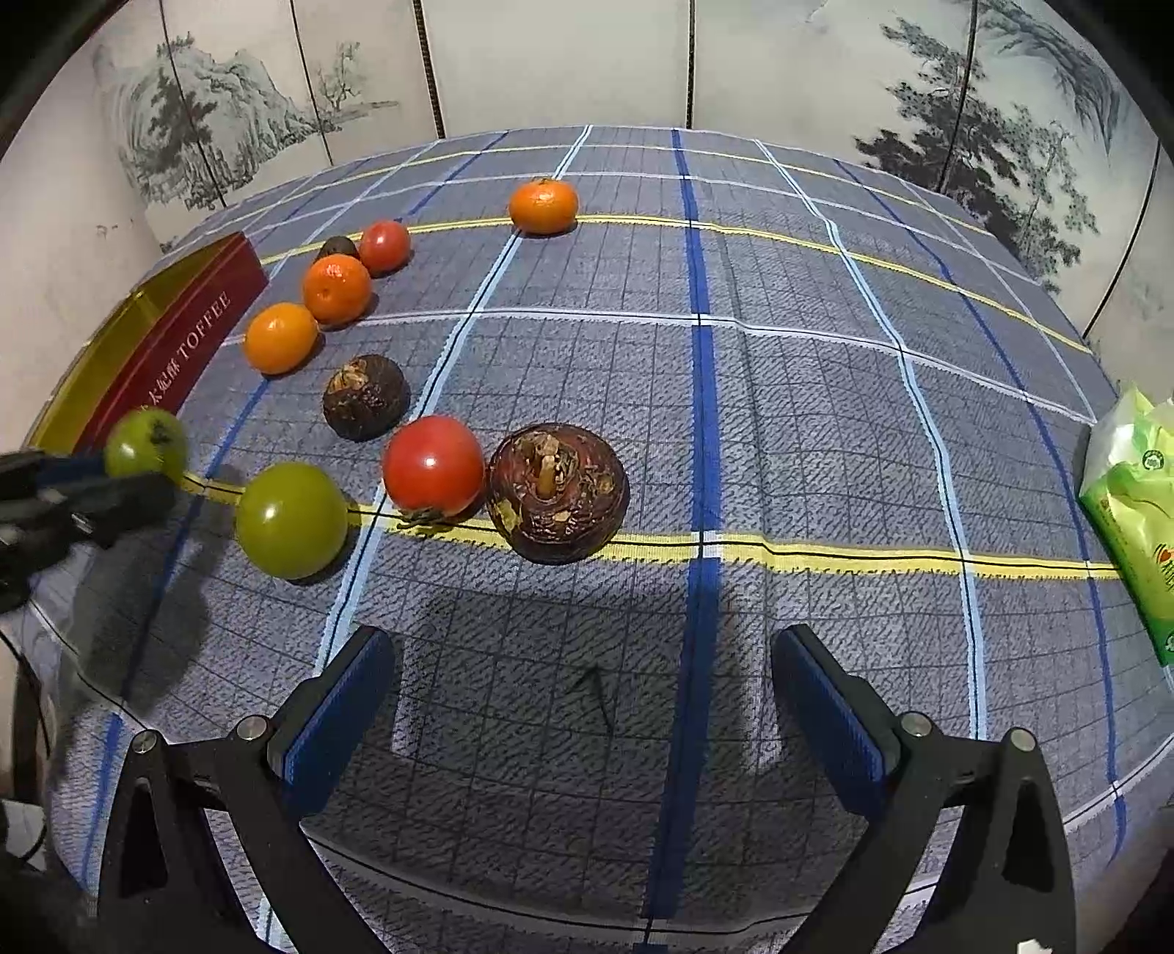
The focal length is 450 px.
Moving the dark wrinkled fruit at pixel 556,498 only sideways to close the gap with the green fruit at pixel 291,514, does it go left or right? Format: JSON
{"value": "left"}
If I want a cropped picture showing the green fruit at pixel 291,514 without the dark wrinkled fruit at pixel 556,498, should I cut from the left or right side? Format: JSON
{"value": "right"}
